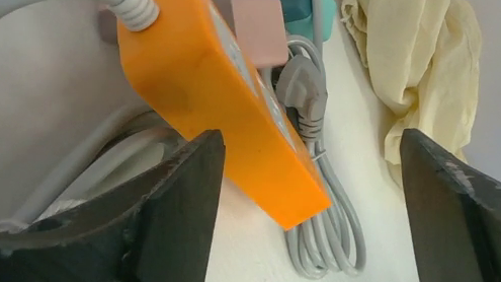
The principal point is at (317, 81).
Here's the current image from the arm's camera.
Q1. If the gripper had to move its fingertip point to the orange socket strip, what x, y, z displacement in mm along the camera axes (x right, y down, z forward) would that be?
A1. (-42, -21, 3)

